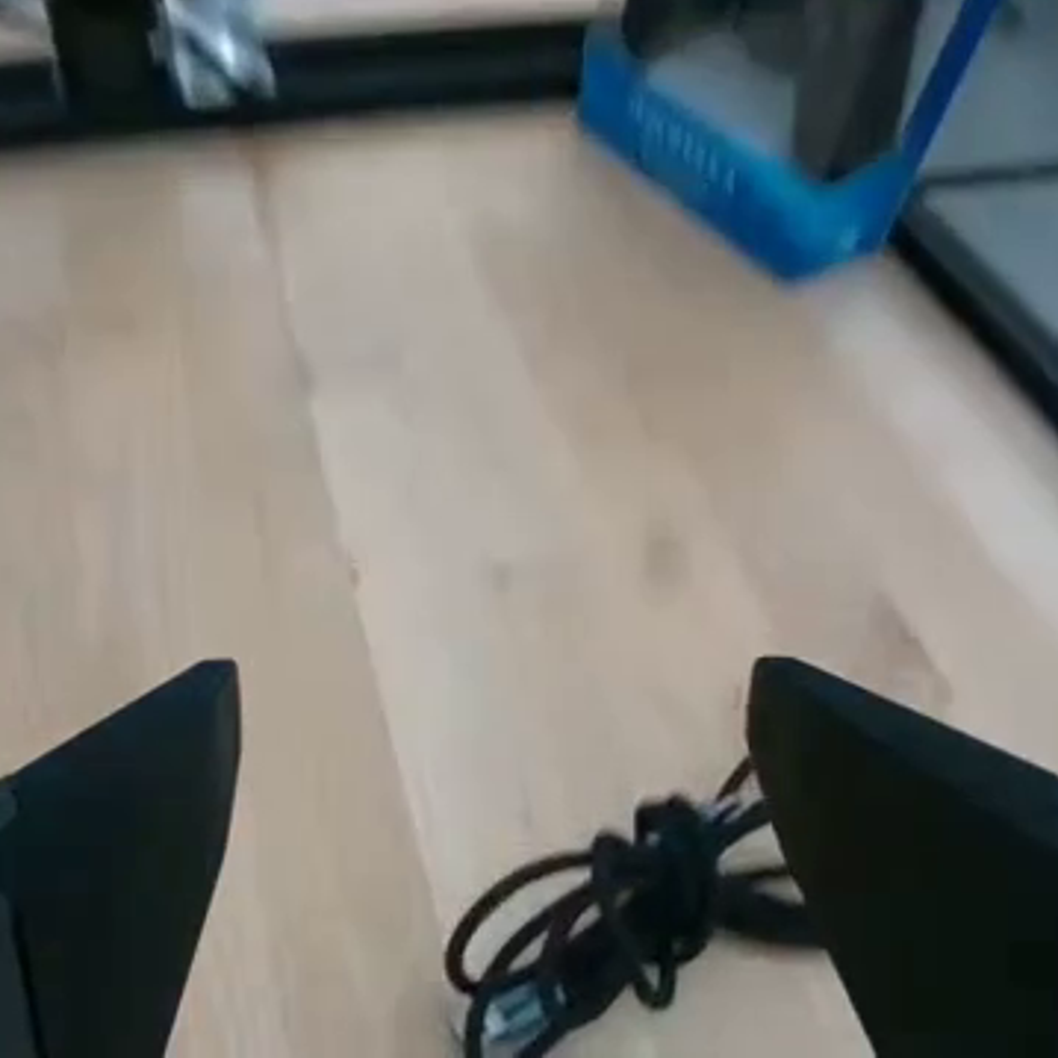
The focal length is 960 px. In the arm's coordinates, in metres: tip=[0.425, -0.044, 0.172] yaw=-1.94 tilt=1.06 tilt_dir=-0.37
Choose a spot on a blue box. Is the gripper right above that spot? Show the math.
Blue box: at (803, 222)
Spot straight below the gripper: (431, 1043)
Offset right in the picture ~ 0.164 m
Offset up in the picture ~ 0.312 m
Picture right, in the arm's axes = (cos(yaw), sin(yaw)) = (cos(-1.94), sin(-1.94)) = (-0.361, -0.933)
Picture up, in the arm's axes = (-sin(yaw), cos(yaw)) = (0.933, -0.361)
Move = offset right * picture right + offset up * picture up = 0.164 * (-0.361, -0.933) + 0.312 * (0.933, -0.361) = (0.232, -0.266) m
Goal = tip + move = (0.425, -0.044) + (0.232, -0.266) = (0.657, -0.310) m
Distance to move = sqrt(0.232**2 + (-0.266)**2) = 0.353 m
Lined up (within 0.02 m)? 0.353 >= 0.02, so no
